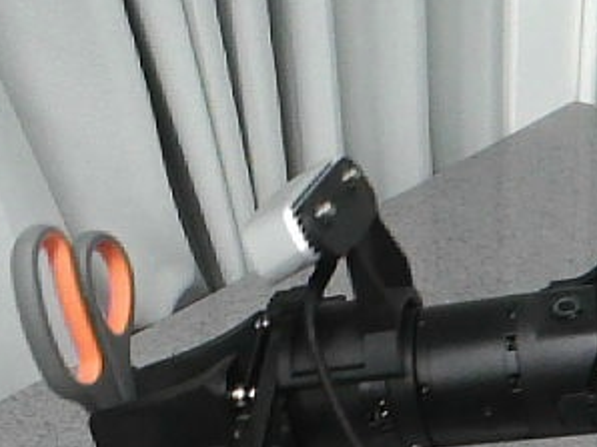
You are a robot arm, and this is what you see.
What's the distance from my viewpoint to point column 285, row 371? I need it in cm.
36.3
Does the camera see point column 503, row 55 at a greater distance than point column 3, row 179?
Yep
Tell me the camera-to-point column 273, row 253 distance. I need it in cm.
33.9
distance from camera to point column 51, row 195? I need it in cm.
68.8
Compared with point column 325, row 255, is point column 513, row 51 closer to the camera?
Nope
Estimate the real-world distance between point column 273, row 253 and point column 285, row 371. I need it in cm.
5.1
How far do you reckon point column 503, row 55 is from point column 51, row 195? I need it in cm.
49.7
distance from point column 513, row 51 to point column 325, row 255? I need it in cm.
70.2
